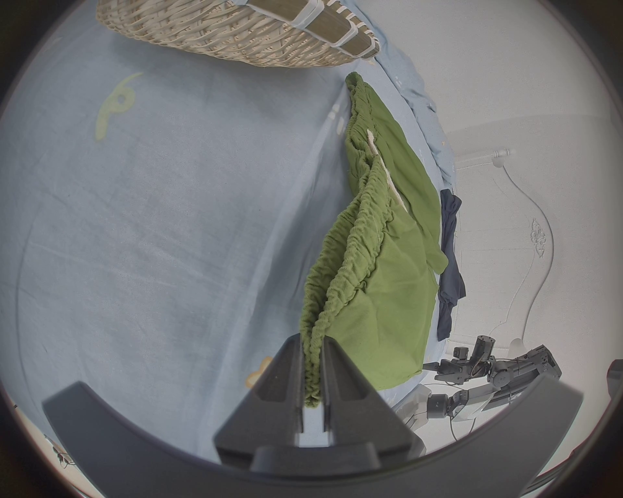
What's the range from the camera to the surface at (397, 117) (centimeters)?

About 31.3 centimeters

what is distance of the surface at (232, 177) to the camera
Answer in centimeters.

About 9.2 centimeters

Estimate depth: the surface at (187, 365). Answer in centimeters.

About 6.9 centimeters

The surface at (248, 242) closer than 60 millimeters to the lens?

No

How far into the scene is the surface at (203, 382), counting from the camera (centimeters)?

About 7.3 centimeters

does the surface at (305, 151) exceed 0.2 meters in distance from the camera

No

